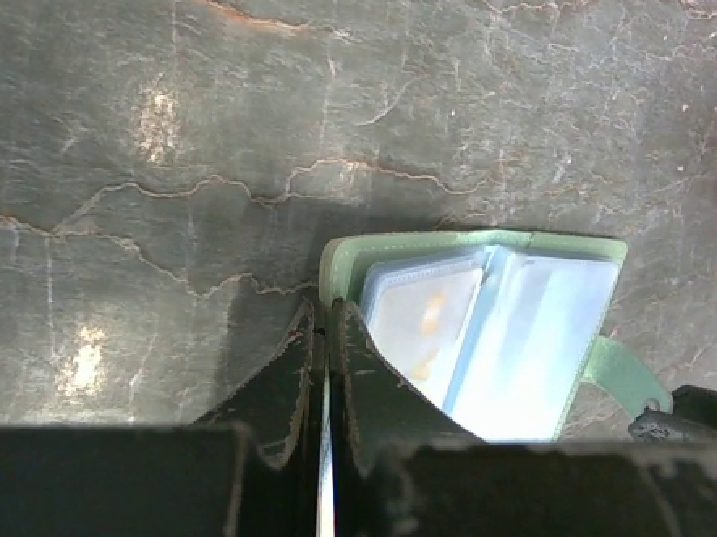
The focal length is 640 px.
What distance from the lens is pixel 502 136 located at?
19.6cm

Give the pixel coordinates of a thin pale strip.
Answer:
(324, 529)

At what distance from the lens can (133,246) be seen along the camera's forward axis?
0.144 m

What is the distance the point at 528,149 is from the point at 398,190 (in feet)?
0.168

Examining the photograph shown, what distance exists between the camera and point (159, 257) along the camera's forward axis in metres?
0.149

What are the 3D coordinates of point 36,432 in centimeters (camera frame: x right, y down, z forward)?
(-1.7, 0.9, 3.4)

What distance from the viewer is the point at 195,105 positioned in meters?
0.139

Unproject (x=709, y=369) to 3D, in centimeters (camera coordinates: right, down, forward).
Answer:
(18.7, 5.4, 34.5)

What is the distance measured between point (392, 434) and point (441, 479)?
1.82 inches

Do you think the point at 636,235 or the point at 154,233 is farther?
the point at 636,235

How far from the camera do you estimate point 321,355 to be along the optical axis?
11.4 cm

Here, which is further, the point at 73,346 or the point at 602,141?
the point at 602,141

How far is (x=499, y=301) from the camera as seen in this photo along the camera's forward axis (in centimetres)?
20.4

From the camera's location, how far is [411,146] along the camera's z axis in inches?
6.99

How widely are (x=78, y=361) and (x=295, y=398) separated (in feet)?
0.264

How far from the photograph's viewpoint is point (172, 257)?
0.494ft

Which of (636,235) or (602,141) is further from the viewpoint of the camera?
(636,235)

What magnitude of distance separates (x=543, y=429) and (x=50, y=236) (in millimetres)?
199
